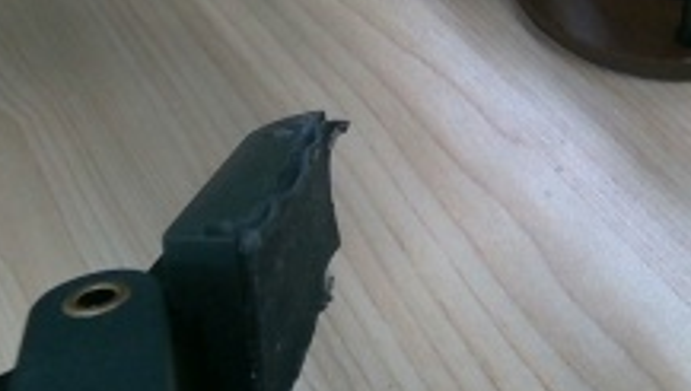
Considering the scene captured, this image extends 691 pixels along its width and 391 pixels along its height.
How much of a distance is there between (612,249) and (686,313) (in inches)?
0.91

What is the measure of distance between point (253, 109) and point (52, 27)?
0.097 metres

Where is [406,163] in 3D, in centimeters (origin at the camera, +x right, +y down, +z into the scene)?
(1.8, -0.9, 19.9)

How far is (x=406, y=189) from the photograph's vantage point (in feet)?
0.642

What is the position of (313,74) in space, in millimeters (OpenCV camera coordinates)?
(-9, -38, 222)

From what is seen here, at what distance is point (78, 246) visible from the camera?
0.228m

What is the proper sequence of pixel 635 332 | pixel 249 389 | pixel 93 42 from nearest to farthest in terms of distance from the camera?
pixel 249 389 < pixel 635 332 < pixel 93 42

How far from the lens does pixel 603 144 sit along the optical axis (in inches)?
7.05

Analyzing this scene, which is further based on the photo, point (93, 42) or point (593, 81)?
point (93, 42)

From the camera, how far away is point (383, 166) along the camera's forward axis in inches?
7.91

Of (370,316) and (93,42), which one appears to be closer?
(370,316)

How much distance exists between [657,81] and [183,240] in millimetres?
153

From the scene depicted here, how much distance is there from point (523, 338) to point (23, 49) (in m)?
0.208

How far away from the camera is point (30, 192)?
0.799ft

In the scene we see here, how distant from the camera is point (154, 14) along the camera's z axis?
255mm

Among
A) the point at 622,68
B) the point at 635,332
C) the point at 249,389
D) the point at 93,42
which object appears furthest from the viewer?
the point at 93,42

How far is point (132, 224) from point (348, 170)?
69 millimetres

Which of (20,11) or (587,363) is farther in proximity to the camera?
(20,11)

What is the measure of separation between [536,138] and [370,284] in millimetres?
60

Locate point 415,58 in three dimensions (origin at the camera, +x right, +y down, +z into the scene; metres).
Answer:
(0.022, -0.042, 0.210)

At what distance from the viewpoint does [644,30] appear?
174 mm

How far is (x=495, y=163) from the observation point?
0.189 m

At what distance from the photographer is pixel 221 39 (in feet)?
0.787
